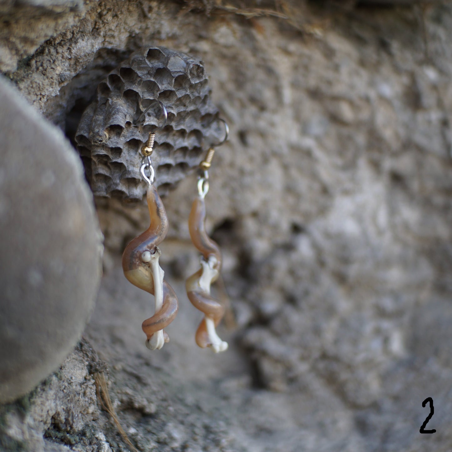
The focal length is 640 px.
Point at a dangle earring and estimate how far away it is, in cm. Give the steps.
Position in the image: (149, 254)
Edge pixels: (148, 108), (155, 348)
Size in the image = sqrt((155 - 148)^2 + (348 - 108)^2) = 240 px
Real size: about 6.0 cm
Distance from the camera = focal length * real size / size in the image = 640 * 6.0 / 240 = 16.0 cm
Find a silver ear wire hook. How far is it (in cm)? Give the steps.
Position in the image: (150, 147)
Edge pixels: (147, 184), (156, 100)
Size in the image = sqrt((156 - 147)^2 + (184 - 100)^2) = 84 px
Real size: about 2.2 cm
Distance from the camera = focal length * real size / size in the image = 640 * 2.2 / 84 = 16.8 cm
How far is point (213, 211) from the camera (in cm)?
20.3
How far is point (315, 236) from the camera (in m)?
0.215
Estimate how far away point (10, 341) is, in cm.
12.8
